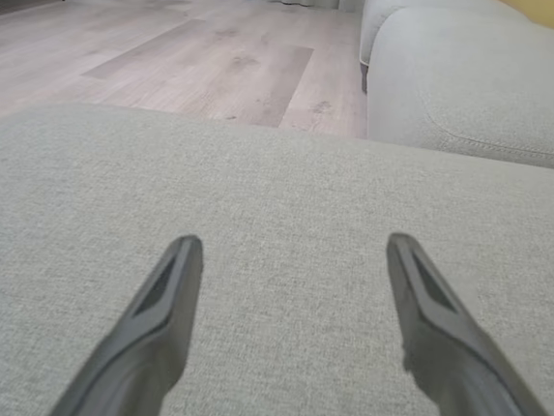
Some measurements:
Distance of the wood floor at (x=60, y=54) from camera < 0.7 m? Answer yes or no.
No.

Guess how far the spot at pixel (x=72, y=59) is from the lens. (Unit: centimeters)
179.9 cm.

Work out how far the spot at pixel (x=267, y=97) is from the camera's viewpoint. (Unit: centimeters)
166.5 cm.

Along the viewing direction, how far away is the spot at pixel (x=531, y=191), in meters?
0.361 m.

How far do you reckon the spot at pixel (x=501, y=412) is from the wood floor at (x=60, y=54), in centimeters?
207.9 cm.

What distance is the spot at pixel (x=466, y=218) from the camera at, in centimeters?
31.2 cm.

